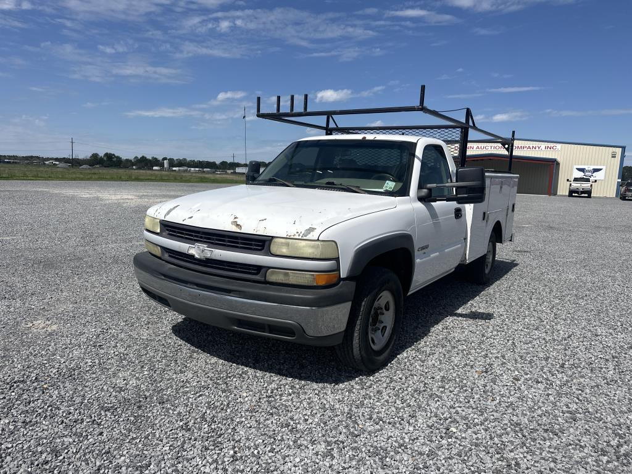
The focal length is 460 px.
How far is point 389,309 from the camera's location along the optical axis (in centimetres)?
370

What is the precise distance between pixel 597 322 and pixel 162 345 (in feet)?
14.4

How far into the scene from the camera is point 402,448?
2.59 metres

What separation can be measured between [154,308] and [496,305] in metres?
3.87

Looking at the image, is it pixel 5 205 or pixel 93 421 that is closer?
pixel 93 421

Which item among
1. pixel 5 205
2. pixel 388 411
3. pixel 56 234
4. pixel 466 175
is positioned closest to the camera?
pixel 388 411

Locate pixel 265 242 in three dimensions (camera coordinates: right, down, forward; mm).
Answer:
(-333, 34, 2992)

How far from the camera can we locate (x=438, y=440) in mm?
2670

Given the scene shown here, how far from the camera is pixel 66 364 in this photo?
11.5 feet

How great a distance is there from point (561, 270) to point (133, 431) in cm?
691

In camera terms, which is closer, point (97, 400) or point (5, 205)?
point (97, 400)

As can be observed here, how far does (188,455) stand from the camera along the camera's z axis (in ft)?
8.13

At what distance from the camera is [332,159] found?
14.8 ft

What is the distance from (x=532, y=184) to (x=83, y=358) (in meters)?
50.6

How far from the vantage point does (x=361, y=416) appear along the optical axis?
2.92 meters

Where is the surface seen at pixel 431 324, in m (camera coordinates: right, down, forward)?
(1.17, 0.89, 4.64)

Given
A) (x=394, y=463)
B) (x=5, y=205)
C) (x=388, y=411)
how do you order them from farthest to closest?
(x=5, y=205) > (x=388, y=411) > (x=394, y=463)

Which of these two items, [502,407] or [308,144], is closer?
[502,407]

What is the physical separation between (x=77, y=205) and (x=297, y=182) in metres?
12.9

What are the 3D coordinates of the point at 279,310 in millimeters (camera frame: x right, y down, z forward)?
(-233, 464, 2906)

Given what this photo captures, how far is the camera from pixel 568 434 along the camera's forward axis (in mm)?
2756

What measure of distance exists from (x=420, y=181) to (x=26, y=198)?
54.9 feet

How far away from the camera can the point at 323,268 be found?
2.90m
